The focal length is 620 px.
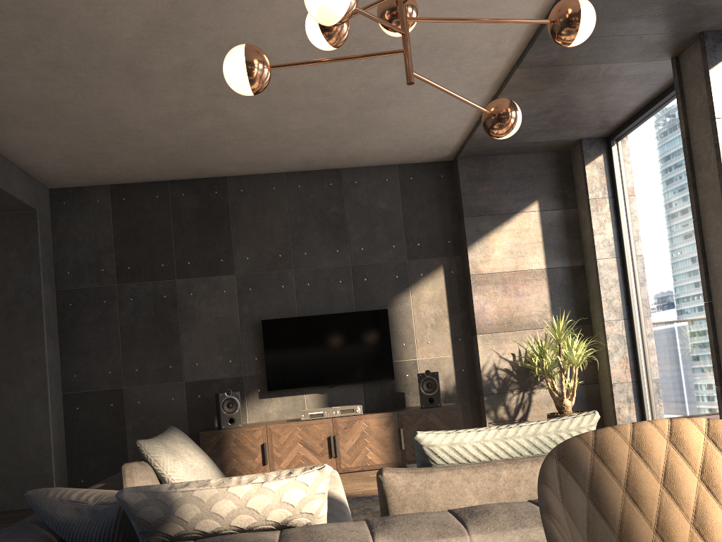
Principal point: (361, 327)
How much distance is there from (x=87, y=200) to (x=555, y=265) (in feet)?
15.6

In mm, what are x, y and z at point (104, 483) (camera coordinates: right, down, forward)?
(-1115, 673, 2709)

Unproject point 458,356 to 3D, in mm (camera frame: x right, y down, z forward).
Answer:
(1000, 285, 6377)

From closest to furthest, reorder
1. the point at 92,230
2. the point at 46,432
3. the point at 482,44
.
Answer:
the point at 482,44 → the point at 46,432 → the point at 92,230

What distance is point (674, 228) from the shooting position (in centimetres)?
522

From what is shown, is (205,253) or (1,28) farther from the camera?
(205,253)

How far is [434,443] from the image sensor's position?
1696mm

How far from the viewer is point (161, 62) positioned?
4.02 metres

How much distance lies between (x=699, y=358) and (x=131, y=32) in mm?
4752

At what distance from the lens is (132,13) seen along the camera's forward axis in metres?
3.47

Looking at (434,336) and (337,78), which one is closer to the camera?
(337,78)

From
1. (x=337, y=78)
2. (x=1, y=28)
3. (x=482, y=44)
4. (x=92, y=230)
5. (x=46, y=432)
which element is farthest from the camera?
(x=92, y=230)

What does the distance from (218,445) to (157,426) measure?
86 centimetres

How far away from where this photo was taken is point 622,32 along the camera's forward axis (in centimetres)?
411

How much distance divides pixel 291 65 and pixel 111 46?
1.93 m

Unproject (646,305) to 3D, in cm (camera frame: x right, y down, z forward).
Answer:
(264, -21, 576)

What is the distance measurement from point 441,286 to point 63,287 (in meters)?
3.76

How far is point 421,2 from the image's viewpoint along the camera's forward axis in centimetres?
364

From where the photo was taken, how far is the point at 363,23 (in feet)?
12.5

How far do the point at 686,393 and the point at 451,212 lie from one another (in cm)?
280

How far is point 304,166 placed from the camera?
6.28m

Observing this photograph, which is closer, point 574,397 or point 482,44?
point 482,44

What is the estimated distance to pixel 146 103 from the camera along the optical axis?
15.0ft
